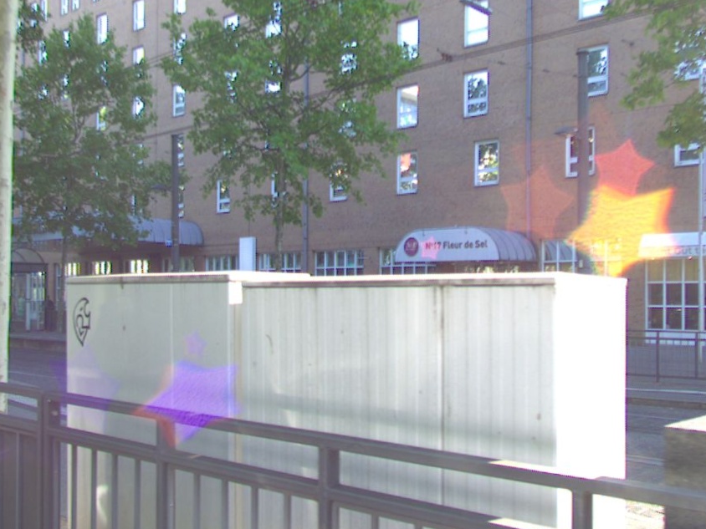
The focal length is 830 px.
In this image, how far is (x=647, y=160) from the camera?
29034 mm

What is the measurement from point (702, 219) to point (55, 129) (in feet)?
66.2

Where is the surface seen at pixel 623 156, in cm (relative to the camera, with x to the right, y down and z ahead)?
(933, -361, 2964)

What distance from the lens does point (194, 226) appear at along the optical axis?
4455 centimetres

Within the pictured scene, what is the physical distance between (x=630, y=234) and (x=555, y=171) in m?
3.61

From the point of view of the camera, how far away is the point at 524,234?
3185 centimetres

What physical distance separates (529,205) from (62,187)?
58.0 ft

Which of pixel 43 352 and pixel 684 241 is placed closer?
pixel 43 352

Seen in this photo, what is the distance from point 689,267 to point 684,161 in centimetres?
342

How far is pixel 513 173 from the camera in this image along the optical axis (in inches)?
1273

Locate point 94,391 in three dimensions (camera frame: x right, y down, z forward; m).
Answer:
(-4.44, 2.12, 14.07)

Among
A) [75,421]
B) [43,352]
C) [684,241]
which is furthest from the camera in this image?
[684,241]

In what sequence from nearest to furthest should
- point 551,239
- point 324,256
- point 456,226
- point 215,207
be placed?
point 551,239 → point 456,226 → point 324,256 → point 215,207

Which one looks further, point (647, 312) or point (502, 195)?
point (502, 195)

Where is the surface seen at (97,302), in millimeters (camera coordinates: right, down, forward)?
(-1034, 149, 3312)

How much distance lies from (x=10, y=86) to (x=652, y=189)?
2720 cm

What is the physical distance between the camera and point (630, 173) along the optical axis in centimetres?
2941

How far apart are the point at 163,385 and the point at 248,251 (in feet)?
87.0

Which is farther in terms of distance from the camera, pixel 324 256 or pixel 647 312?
pixel 324 256

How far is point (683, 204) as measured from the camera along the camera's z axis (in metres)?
28.2

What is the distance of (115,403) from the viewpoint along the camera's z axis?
12.6 m

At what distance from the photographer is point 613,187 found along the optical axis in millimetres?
29735

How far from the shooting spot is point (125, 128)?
29.4 meters
